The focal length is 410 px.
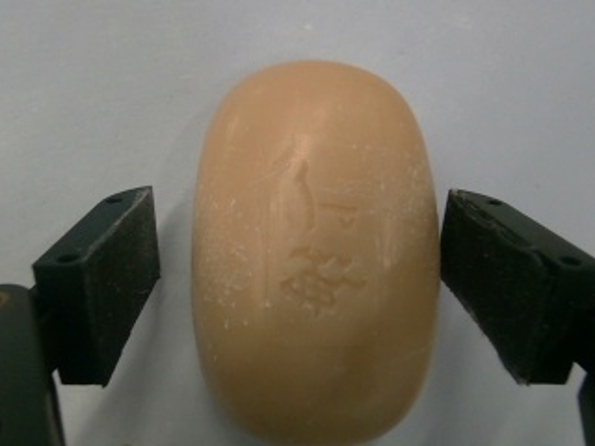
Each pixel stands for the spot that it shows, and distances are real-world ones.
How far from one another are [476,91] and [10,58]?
142mm

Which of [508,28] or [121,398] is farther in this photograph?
[508,28]

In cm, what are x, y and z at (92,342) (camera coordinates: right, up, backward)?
(-3.7, -2.2, -7.0)

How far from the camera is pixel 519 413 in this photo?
4.58 inches

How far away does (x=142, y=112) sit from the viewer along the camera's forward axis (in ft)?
0.38

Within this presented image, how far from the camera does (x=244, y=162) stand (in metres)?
0.09

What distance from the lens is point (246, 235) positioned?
0.286 feet

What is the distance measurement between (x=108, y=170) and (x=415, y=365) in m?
0.10

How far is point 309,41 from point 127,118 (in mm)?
60

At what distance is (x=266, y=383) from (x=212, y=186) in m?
0.04

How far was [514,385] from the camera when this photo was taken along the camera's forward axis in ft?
0.39

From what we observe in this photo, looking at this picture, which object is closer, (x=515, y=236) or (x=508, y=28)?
(x=515, y=236)

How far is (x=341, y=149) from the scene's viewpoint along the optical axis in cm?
9.1

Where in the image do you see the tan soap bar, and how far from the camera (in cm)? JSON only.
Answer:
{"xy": [317, 251], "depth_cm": 8.6}

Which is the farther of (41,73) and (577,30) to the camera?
(577,30)

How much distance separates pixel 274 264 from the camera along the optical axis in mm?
85

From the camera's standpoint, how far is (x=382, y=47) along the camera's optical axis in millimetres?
127

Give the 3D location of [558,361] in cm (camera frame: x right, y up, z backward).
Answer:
(4.7, -2.5, -7.5)
